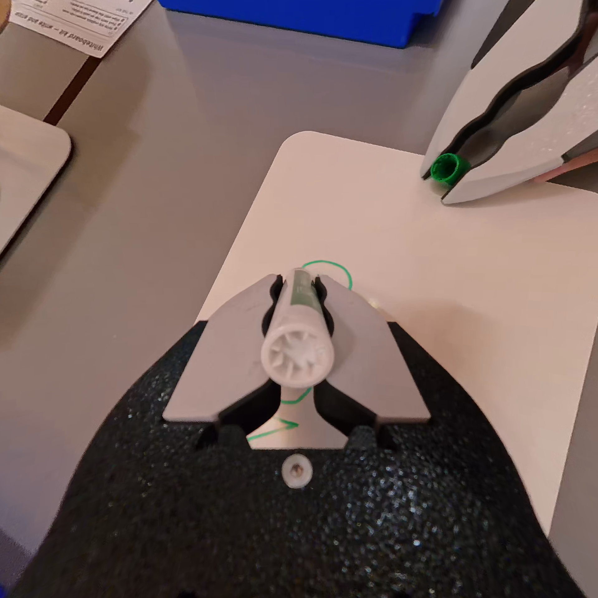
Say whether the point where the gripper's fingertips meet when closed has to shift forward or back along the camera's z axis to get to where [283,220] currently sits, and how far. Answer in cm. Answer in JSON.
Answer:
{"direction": "forward", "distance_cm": 4.8}

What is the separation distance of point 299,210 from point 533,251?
155 millimetres

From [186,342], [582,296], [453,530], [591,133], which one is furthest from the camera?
[582,296]

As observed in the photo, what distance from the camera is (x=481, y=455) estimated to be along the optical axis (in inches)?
2.17

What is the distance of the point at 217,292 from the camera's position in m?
0.186

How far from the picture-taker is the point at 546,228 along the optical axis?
15.9 cm

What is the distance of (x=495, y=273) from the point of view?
158mm

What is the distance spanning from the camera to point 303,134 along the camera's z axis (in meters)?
0.205

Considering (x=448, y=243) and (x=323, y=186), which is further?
(x=323, y=186)

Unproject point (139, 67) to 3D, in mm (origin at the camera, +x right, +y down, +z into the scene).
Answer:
(-163, -237, 256)

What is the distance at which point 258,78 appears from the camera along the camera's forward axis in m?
0.227

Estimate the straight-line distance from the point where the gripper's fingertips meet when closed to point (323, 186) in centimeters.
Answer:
9.2

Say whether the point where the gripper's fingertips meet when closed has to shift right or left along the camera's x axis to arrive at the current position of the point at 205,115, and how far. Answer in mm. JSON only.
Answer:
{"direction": "left", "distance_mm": 84}

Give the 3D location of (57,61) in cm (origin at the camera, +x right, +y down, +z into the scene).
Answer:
(-26.8, -26.4, 27.9)

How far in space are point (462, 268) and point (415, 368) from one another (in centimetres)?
11.9

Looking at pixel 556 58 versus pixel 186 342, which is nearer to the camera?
pixel 186 342

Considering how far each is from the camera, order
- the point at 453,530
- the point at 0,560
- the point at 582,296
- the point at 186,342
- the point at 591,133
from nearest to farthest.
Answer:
the point at 453,530, the point at 186,342, the point at 591,133, the point at 582,296, the point at 0,560

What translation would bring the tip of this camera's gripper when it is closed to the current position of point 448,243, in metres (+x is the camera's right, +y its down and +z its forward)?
(0.100, -0.027, 0.024)

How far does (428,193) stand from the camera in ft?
0.580

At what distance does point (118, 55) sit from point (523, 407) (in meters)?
0.466

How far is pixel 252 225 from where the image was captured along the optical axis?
19.4 centimetres

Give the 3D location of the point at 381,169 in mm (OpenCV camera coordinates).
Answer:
(62, -97, 187)

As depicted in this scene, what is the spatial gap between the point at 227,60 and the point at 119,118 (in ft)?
0.389

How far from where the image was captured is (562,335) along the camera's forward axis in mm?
145

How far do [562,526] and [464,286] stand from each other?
13.0cm

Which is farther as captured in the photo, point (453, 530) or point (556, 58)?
point (556, 58)

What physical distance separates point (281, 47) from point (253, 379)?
0.301 m
